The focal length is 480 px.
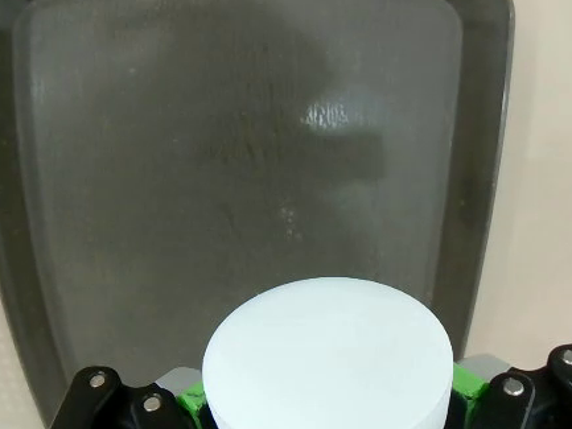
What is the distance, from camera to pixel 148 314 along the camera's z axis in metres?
0.290

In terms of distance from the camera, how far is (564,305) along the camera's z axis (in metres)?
0.320

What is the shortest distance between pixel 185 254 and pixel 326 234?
84 mm

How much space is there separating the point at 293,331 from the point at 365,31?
184mm

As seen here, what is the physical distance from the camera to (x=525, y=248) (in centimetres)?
29.8

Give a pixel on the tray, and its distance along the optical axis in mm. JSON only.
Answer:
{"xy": [247, 147], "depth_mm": 258}

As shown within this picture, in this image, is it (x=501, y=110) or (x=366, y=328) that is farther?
(x=501, y=110)

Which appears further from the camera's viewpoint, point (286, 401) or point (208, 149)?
point (208, 149)

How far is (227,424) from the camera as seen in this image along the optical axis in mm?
93

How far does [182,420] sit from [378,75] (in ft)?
0.678

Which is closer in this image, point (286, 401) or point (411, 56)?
point (286, 401)

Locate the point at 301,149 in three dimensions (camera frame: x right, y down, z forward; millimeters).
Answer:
(8, -35, 261)

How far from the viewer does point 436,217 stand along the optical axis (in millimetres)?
280

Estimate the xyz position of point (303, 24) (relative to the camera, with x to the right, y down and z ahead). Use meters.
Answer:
(0.008, -0.099, 0.236)

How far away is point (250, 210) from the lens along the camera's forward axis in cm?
27.1

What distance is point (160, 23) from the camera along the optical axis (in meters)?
0.231

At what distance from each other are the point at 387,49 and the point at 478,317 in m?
0.196

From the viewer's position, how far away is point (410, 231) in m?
0.282
